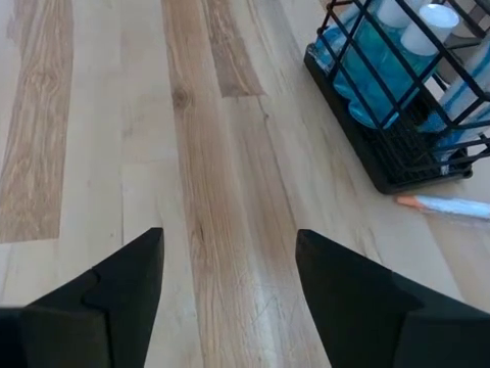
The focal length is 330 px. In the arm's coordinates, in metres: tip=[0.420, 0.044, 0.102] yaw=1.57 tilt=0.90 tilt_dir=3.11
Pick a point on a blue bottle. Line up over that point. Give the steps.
Blue bottle: pixel (438, 15)
Where the gripper would land: (210, 307)
Gap right in the picture: about 0.131 m
Gap up in the picture: about 0.144 m
Picture right, in the arm's axes = (cos(yaw), sin(yaw)) = (cos(1.57), sin(1.57)) = (0.001, 1.000)
Picture up, in the arm's axes = (-sin(yaw), cos(yaw)) = (-1.000, 0.001)
Move = gap right * picture right + gap up * picture up = 0.131 * (0.001, 1.000) + 0.144 * (-1.000, 0.001) = (-0.144, 0.131) m
Goal = tip + move = (0.420, 0.044) + (-0.144, 0.131) = (0.276, 0.175) m
Distance to move = sqrt((-0.144)^2 + 0.131^2) = 0.195 m
Already lined up (within 0.02 m)? 0.195 >= 0.02, so no
